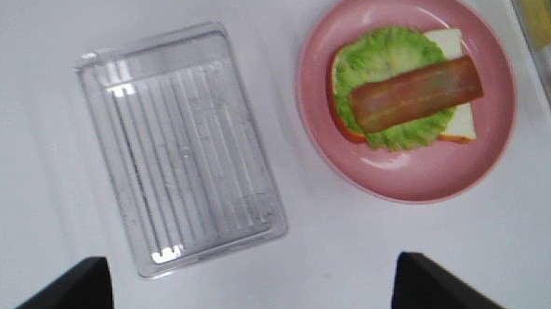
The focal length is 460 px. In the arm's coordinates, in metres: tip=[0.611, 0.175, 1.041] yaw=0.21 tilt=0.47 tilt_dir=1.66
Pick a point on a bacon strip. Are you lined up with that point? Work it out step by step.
Bacon strip: at (419, 93)
Going straight down, the gripper lands at: (222, 234)
Error right in the image: about 0.178 m
Error up in the image: about 0.134 m
Image right, in the arm's axes = (cos(yaw), sin(yaw)) = (cos(0.21), sin(0.21)) = (0.978, 0.208)
Image up, in the arm's axes = (-sin(yaw), cos(yaw)) = (-0.208, 0.978)
Move = error right * image right + error up * image up = 0.178 * (0.978, 0.208) + 0.134 * (-0.208, 0.978) = (0.146, 0.168) m
Target = tip + move = (0.611, 0.175) + (0.146, 0.168) = (0.757, 0.343) m
Distance to move = sqrt(0.146^2 + 0.168^2) = 0.223 m
Lined up (within 0.02 m)? 0.223 >= 0.02, so no
